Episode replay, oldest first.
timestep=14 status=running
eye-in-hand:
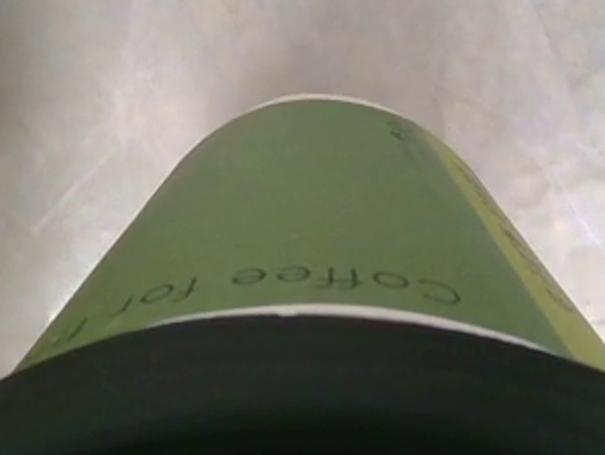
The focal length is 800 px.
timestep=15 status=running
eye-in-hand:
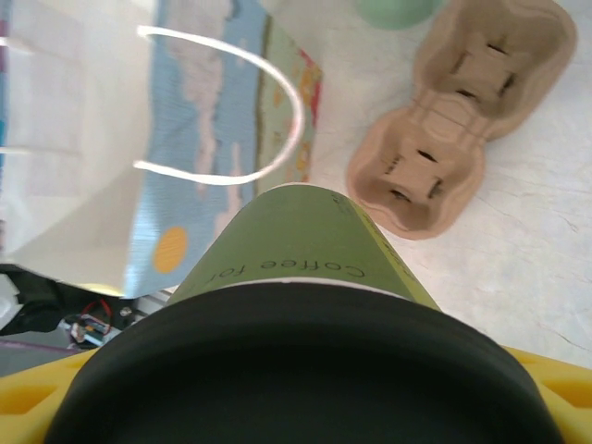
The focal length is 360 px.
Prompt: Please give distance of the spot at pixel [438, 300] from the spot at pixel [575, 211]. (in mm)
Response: 155 mm

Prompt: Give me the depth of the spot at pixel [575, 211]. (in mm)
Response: 346 mm

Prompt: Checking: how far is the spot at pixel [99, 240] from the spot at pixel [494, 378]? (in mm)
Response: 248 mm

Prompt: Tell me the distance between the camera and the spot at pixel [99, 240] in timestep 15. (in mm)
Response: 246 mm

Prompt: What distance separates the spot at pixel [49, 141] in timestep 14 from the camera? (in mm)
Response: 180 mm

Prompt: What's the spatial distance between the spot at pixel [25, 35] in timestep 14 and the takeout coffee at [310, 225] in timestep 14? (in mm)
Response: 114 mm

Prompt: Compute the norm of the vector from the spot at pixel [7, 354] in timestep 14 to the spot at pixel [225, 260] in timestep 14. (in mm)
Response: 146 mm

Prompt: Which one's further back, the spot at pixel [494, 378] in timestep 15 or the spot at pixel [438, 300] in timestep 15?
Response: the spot at pixel [438, 300] in timestep 15

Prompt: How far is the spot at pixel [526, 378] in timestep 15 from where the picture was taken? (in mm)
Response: 67 mm

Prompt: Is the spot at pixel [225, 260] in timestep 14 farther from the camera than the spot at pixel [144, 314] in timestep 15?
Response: no

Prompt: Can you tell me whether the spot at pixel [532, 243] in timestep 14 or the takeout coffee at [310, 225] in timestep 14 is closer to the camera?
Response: the takeout coffee at [310, 225] in timestep 14

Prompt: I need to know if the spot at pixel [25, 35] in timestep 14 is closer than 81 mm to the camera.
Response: no

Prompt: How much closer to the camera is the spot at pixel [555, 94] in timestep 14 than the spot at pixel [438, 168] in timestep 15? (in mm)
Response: 164 mm

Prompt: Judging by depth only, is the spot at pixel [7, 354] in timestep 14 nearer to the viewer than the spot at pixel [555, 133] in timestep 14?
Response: no

